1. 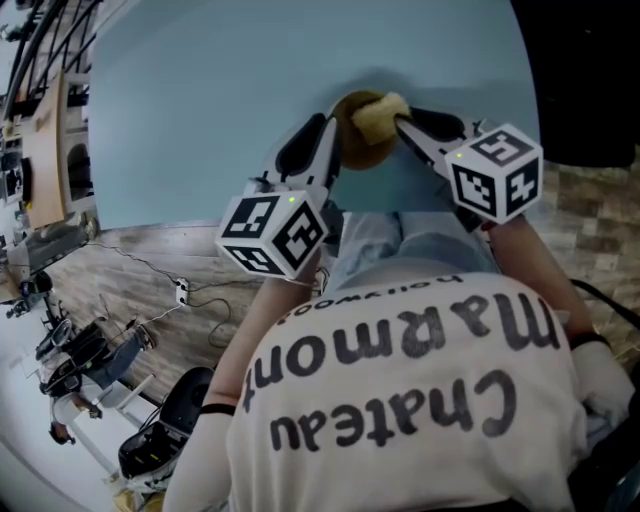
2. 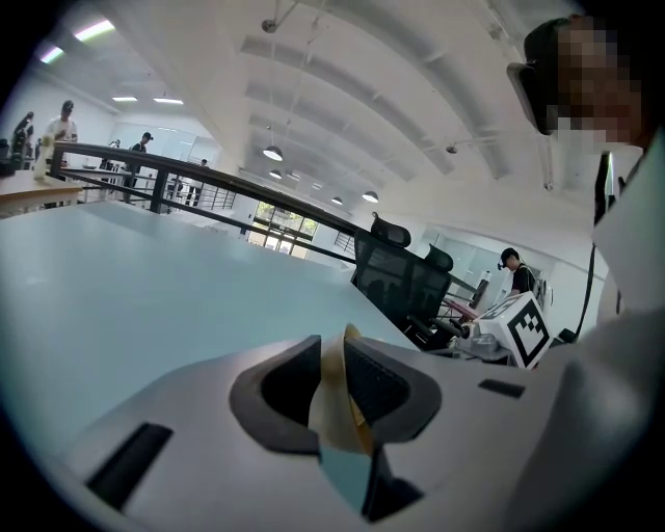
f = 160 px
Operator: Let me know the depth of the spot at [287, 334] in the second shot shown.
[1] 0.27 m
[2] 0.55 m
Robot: [1]
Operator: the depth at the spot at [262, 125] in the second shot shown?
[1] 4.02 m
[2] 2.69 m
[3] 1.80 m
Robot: [1]
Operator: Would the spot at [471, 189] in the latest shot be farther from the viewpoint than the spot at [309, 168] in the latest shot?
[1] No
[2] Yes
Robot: [1]
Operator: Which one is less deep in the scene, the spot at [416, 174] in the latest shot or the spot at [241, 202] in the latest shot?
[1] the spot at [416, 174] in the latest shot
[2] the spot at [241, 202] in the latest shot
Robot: [1]
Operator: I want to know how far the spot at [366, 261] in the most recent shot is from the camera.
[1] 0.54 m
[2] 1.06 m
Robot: [2]
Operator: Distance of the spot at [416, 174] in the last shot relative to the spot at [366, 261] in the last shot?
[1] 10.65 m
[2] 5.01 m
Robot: [2]
